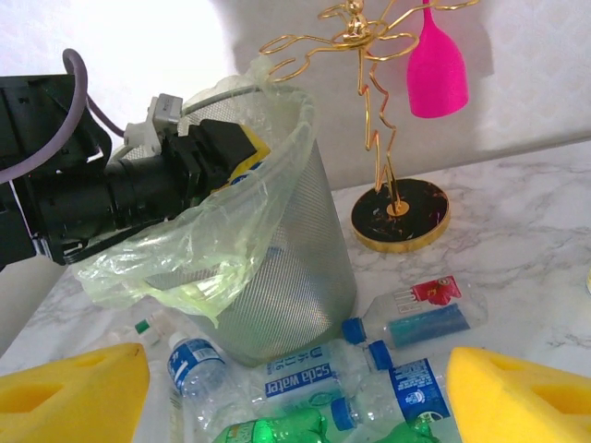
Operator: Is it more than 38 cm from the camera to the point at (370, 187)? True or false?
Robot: true
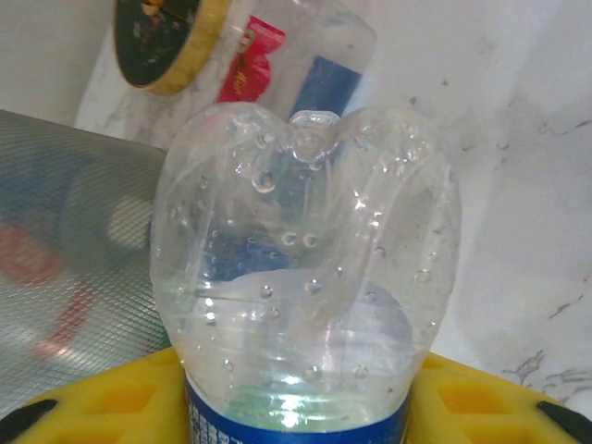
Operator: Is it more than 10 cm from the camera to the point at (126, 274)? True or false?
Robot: true
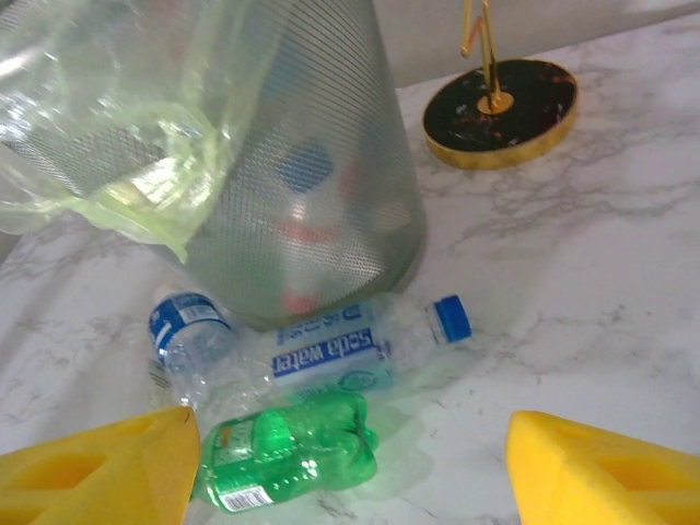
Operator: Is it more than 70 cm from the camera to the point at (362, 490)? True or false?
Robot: false
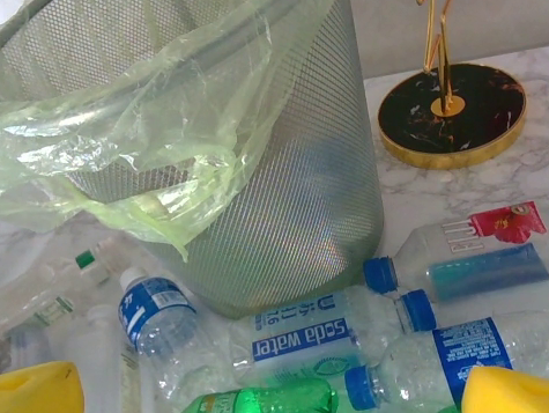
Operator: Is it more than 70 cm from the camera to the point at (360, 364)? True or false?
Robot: false
